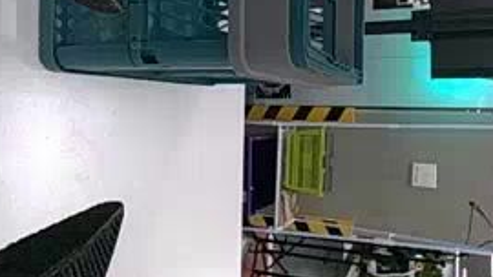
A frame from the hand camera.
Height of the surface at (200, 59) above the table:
15.7 cm
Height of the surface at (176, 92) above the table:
0.0 cm
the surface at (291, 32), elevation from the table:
23.0 cm
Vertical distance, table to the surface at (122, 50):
8.6 cm
